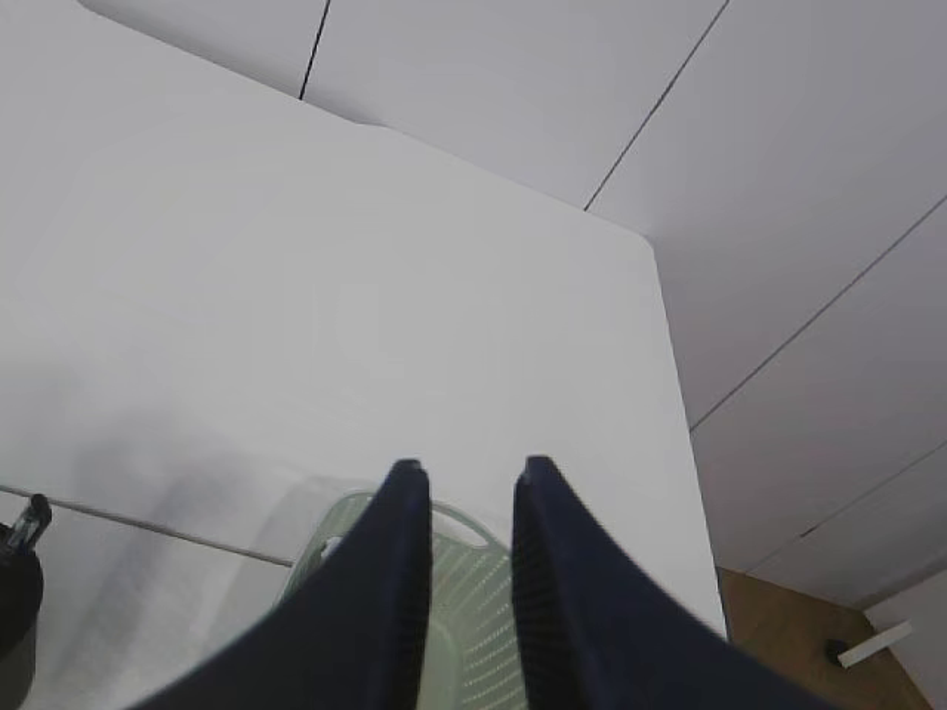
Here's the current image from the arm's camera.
Question: How far is it, along the gripper's heading, from the fingertips to the pale green woven basket at (x=471, y=672), in centimeters? Use a full sentence.
Answer: The axial distance from the jaws to the pale green woven basket at (x=471, y=672) is 24.9 cm.

Question: Could you tell me how far to the left or right the pale green woven basket at (x=471, y=672) is from the fingers, in centimeters? Use a full sentence.
Answer: Seen from the wrist camera, the pale green woven basket at (x=471, y=672) is offset from the fingertips by 0.4 cm right.

